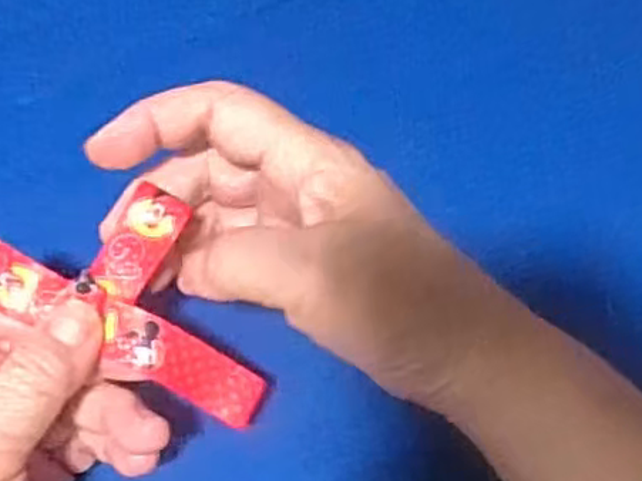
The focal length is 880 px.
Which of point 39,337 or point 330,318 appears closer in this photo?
point 330,318

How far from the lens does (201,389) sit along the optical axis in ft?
1.020

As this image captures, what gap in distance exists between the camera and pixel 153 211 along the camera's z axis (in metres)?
0.301

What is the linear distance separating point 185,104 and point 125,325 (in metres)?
0.079

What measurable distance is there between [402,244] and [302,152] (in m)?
0.048

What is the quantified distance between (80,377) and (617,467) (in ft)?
0.567

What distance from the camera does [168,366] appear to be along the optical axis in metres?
0.304

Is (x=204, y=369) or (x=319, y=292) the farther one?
(x=204, y=369)

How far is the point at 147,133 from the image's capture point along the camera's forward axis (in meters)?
0.301

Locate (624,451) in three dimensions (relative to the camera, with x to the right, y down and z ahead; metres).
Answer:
(0.091, 0.064, 0.266)

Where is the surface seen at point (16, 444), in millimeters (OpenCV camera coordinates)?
(-95, 63, 269)

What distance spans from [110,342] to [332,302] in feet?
0.288

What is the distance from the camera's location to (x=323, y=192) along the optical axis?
0.935 ft

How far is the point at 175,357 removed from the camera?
0.305 metres

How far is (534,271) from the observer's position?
0.551 meters

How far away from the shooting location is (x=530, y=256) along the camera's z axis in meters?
0.553

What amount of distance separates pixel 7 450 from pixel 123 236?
79 millimetres

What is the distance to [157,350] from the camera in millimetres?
301

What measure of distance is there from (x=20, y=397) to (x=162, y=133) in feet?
0.326

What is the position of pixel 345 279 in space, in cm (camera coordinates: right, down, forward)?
(0.7, 1.2, 26.1)
